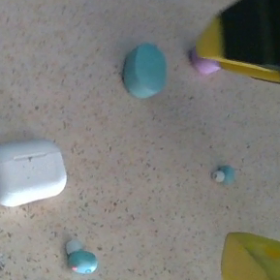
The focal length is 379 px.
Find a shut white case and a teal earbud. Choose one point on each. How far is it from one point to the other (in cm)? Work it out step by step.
Shut white case: pixel (26, 172), depth: about 26.5 cm
Teal earbud: pixel (80, 260), depth: about 27.2 cm
Gap in the image plane: about 7.4 cm
Depth gap = 27.2 - 26.5 = 0.7 cm
Distance = sqrt(gap in the image plane^2 + depth gap^2) = sqrt(7.4^2 + 0.7^2) = 7.4 cm
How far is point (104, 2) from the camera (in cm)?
42.1
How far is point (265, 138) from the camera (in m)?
0.504
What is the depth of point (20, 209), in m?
0.275
